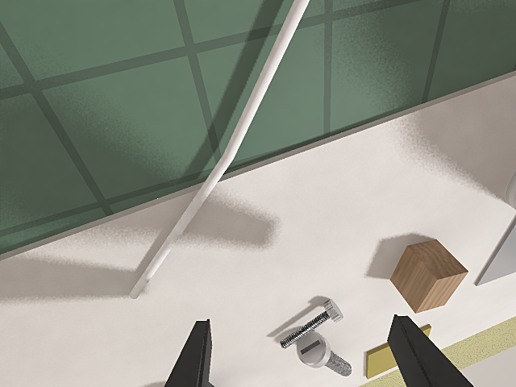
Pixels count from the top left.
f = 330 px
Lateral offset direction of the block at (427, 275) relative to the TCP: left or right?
My answer: right.
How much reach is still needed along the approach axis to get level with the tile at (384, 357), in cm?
8.2 cm.
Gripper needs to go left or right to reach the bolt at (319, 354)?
I'd say right.
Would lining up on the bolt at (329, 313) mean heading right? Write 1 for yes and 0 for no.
1
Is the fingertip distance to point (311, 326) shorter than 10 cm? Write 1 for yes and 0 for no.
1
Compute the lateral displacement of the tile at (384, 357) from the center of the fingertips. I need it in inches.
3.5 in right to line up with the tile at (384, 357).
